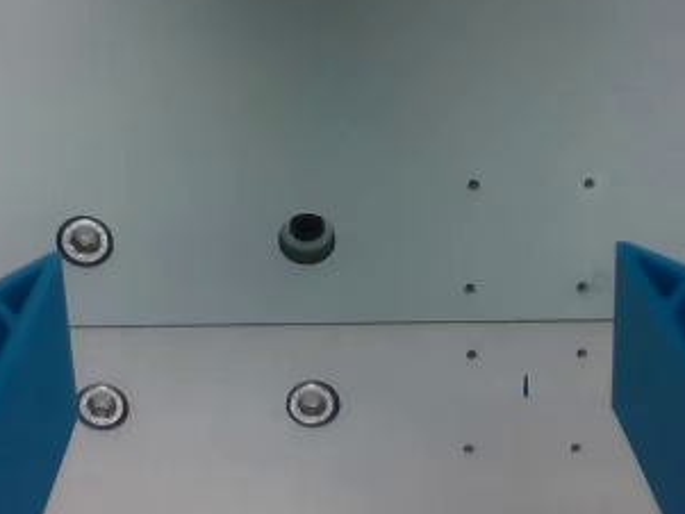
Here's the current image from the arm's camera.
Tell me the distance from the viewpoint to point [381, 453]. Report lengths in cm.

42.6 centimetres or so.

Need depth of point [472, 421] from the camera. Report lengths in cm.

Approximately 42.1 centimetres.

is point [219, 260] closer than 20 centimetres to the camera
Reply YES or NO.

NO

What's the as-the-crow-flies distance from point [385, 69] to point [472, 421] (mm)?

Best guess: 116 millimetres.

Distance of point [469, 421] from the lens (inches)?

About 16.6 inches.

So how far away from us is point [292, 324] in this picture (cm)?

40.5 centimetres from the camera.

